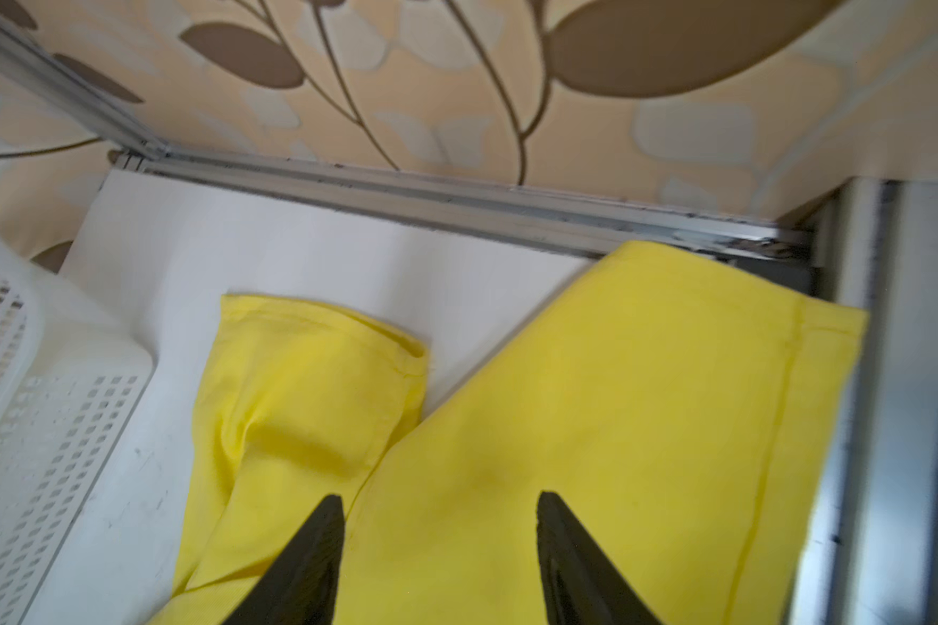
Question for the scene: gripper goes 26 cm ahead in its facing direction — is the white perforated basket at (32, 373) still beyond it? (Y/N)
N
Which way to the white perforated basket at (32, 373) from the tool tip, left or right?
left
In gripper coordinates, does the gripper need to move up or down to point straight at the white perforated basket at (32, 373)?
down
